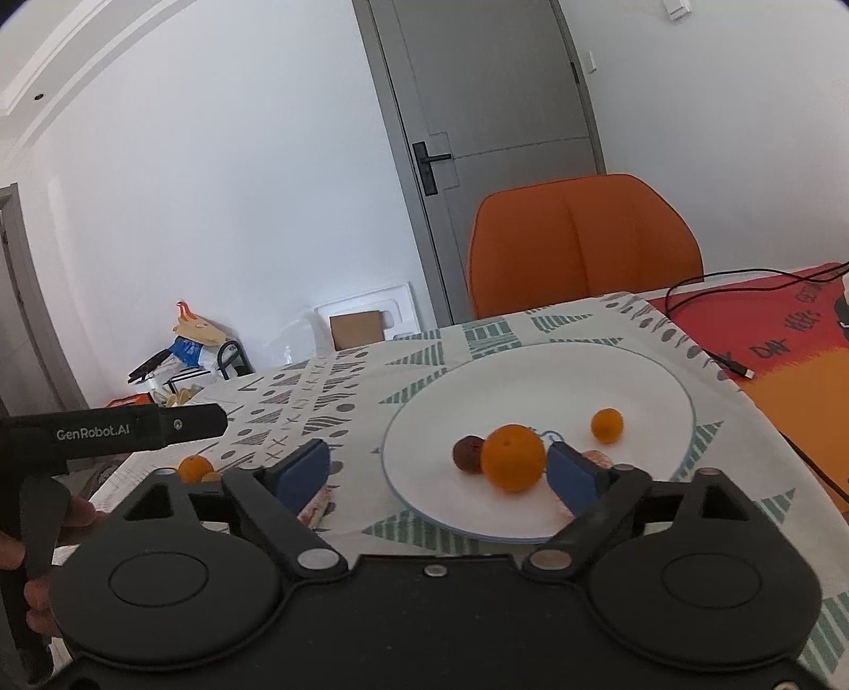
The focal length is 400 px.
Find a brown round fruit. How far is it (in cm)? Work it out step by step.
Location: (467, 449)
Endpoints: (466, 472), (468, 436)
Size in pixels = √((468 - 466)² + (472 - 436)²) = 36 px
True size ≈ 2.5 cm
Depth = focal length · true size / size in pixels = 400 · 2.5 / 36 = 27.8 cm
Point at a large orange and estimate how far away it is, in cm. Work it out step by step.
Location: (514, 451)
Endpoints: (490, 481), (536, 435)
Size in pixels = √((536 - 490)² + (481 - 435)²) = 65 px
True size ≈ 3.9 cm
Depth = focal length · true size / size in pixels = 400 · 3.9 / 65 = 24.0 cm
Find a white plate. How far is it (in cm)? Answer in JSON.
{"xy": [552, 389], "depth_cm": 31.2}
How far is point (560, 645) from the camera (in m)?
0.04
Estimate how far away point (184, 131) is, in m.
1.43
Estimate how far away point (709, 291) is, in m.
0.44
